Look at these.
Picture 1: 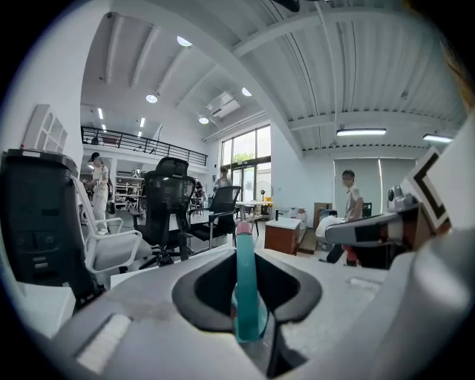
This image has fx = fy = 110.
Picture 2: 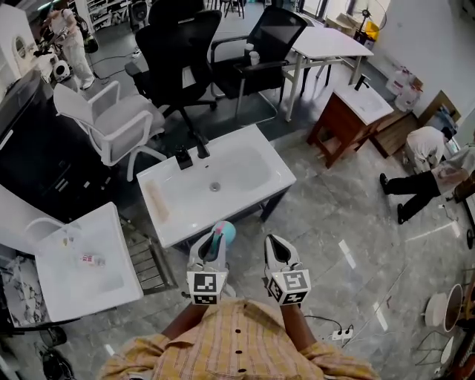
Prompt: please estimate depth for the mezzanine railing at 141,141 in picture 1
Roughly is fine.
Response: about 413 centimetres

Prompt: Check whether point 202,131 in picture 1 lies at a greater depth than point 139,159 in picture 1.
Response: yep

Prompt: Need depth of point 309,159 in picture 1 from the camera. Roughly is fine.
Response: about 348 centimetres

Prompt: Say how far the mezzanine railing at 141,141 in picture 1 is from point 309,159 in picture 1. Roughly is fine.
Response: about 738 centimetres

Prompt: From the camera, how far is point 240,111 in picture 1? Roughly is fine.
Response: about 480 centimetres

